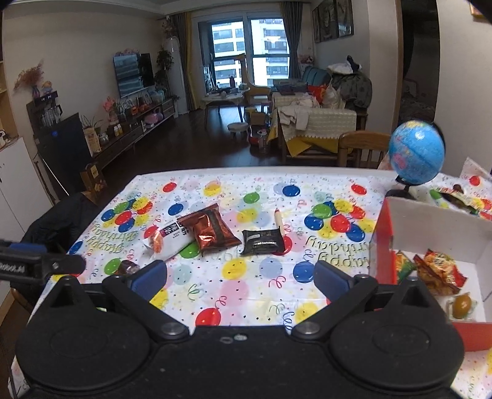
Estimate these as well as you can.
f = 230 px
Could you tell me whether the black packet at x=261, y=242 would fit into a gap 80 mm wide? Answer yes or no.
Yes.
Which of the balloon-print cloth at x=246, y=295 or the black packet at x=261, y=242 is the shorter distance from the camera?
balloon-print cloth
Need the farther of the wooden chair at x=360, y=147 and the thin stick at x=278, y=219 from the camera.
wooden chair
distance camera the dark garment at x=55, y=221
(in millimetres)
522
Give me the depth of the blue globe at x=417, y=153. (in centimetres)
34.2
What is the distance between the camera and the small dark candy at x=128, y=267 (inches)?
14.2
